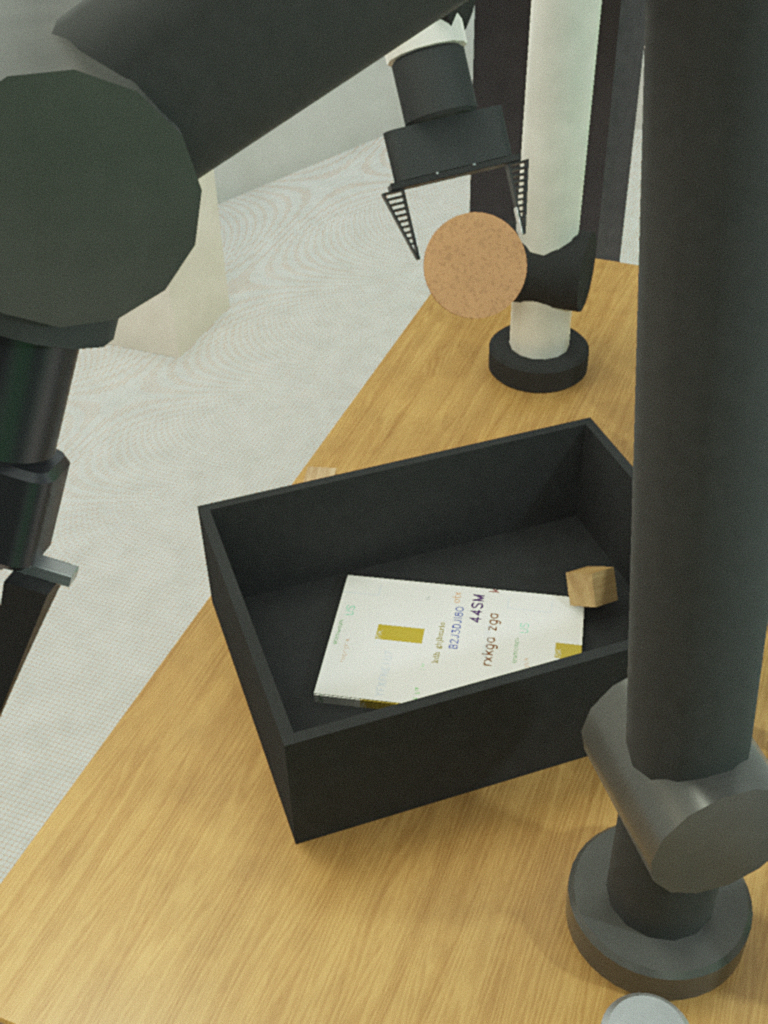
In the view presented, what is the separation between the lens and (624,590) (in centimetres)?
115.9

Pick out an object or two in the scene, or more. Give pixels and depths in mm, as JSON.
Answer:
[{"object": "book", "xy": [437, 639], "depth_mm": 1098}, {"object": "block", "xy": [591, 586], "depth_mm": 1099}]

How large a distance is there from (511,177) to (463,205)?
291.2 centimetres

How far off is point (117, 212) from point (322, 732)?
513mm

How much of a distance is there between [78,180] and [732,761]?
1.660 feet

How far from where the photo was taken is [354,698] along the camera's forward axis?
1045 millimetres

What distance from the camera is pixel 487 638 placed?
1097 millimetres

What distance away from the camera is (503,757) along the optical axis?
0.966 m

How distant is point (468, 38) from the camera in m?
4.462

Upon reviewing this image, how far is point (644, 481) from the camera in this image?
0.600m

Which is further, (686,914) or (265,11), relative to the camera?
(686,914)

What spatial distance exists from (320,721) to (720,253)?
0.649 m

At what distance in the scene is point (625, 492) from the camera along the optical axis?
1.126 m

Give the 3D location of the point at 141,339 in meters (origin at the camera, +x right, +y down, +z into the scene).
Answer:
(-0.650, -0.463, 3.181)

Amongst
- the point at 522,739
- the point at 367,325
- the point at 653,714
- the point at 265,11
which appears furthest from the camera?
the point at 367,325

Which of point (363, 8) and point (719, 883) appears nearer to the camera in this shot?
point (363, 8)

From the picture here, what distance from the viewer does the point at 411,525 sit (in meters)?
1.179

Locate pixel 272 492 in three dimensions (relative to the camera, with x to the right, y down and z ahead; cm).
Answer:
(-10.4, -1.8, 110.2)
